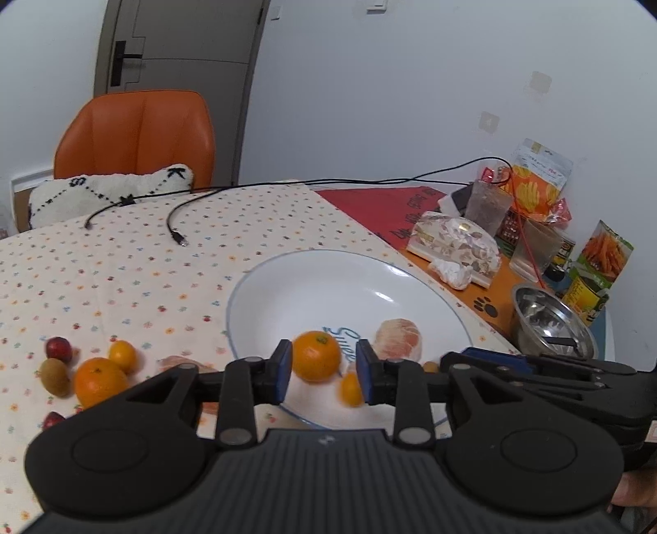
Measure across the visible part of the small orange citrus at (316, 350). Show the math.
Physical size ≈ 3.7 cm
Endpoints: (316, 331), (316, 381)
Apparent size = 381 - 331 = 50 px
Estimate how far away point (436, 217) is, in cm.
42.8
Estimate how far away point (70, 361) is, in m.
0.17
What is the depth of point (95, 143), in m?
0.59
